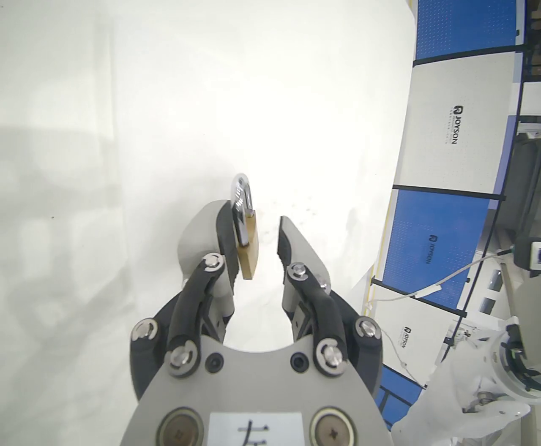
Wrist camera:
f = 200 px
Input: Say how much deeper the point at (356, 137) sits than the point at (263, 28). Give it in mm. A rough figure will do. Format: JSON
Output: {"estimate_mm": 148}
Input: From this vantage point, how far off is the point at (90, 91)? Give it in mm. A rough figure will do. Format: JSON
Output: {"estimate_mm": 89}
Input: The point at (382, 313) farther than the point at (356, 69) by? Give it in mm. A rough figure will do. Format: JSON
Output: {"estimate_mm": 3039}
Input: what is distance of the point at (159, 50) to the camera
Give it in mm. A rough figure will do. Format: JSON
Output: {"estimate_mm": 104}
